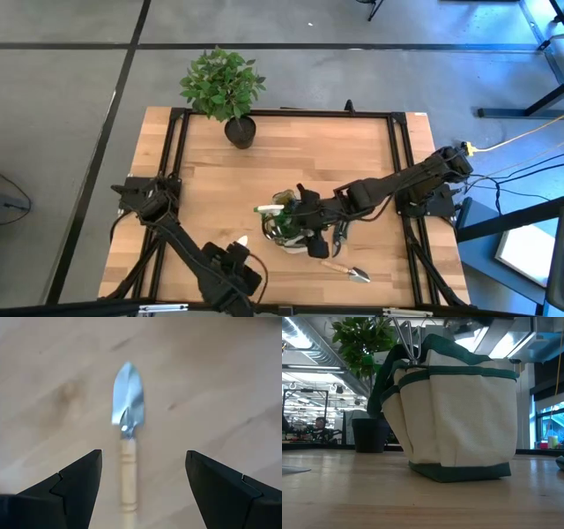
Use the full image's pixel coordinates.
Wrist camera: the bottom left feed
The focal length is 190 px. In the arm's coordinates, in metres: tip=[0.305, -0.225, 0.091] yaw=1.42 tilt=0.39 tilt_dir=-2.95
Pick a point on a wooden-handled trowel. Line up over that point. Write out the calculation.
Wooden-handled trowel: pixel (127, 435)
Going straight down, the gripper lands at: (147, 444)
Gap right in the picture ≈ -0.021 m
Gap up in the picture ≈ 0.010 m
Picture right, in the arm's axes = (cos(yaw), sin(yaw)) = (cos(1.42), sin(1.42)) = (0.150, 0.989)
Picture up, in the arm's axes = (-sin(yaw), cos(yaw)) = (-0.989, 0.150)
Move = gap right * picture right + gap up * picture up = -0.021 * (0.150, 0.989) + 0.010 * (-0.989, 0.150) = (-0.013, -0.019) m
Target = tip + move = (0.305, -0.225) + (-0.013, -0.019) = (0.292, -0.244) m
Length of the move = sqrt((-0.013)^2 + (-0.019)^2) = 0.023 m
Lined up before moving (within 0.02 m)? 0.023 >= 0.02, so no
